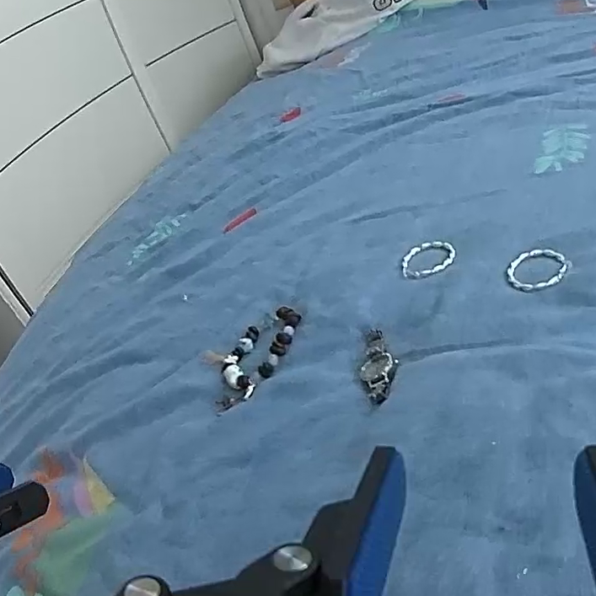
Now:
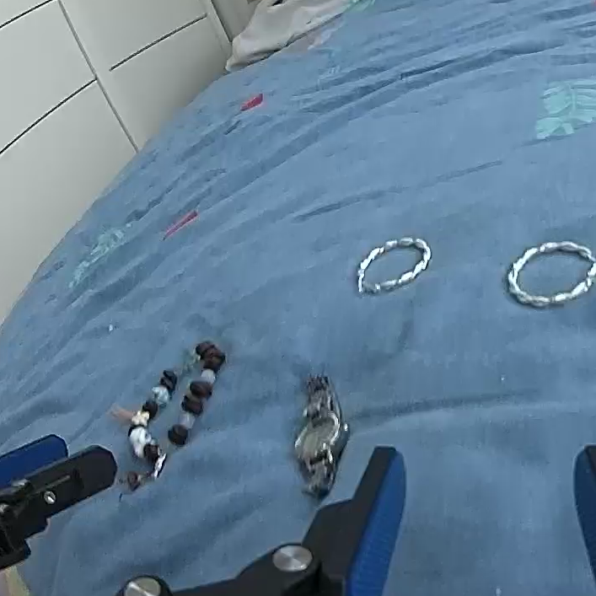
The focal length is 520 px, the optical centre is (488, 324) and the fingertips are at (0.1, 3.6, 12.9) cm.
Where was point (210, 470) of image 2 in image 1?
[295, 390]
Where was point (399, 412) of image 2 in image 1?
[433, 352]
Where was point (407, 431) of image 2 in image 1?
[439, 362]
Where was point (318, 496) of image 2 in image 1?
[377, 402]
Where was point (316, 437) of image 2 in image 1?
[375, 367]
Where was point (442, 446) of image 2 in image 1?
[462, 370]
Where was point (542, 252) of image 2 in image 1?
[531, 256]
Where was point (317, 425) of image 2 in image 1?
[376, 360]
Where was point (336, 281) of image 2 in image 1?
[387, 268]
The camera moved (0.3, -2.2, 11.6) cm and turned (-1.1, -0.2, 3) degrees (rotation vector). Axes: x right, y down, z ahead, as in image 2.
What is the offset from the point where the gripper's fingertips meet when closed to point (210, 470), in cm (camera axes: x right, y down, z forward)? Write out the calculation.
Match in image 1: (295, 390)
Lens distortion: too large to triangulate
Depth by eye ~ 20.2 cm
Right of the camera ~ -12.5 cm
Down from the camera ~ 6.5 cm
Offset = (right, down, depth) - fingertips = (-12.5, 6.5, 20.2) - (0.1, 3.6, 12.9) = (-12.6, 2.9, 7.3) cm
If I closed now, would that point be between the fingertips? no
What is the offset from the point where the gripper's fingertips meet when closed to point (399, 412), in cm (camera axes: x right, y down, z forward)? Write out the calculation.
Match in image 1: (433, 352)
Lens distortion: small
Corrected for the turn = (433, 352) rotated by (1.1, 0.2, -3) degrees = (436, 345)
Parallax in y = 345 - 412 = -67 px
Pixels from centre = 345 - 324 = 21 px
Depth = (focal length * move down - pixels from centre * move ahead) / parallax = (520 * (-2.2) - 21 * 11.6) / (-67) = (-1144 - 243.6) / (-67) = -1387.6 / (-67) = 20.7 cm
Right of the camera = (x - centre x) * depth / focal length = (399 - 488) * 20.7 / 520 = -3.5 cm
Down from the camera = (y - centre y) * depth / focal length = (412 - 324) * 20.7 / 520 = 3.5 cm
Offset = (right, down, depth) - fingertips = (-3.5, 3.5, 20.7) - (0.1, 3.6, 12.9) = (-3.6, -0.1, 7.8) cm
If I closed now, would that point be between the fingertips? no
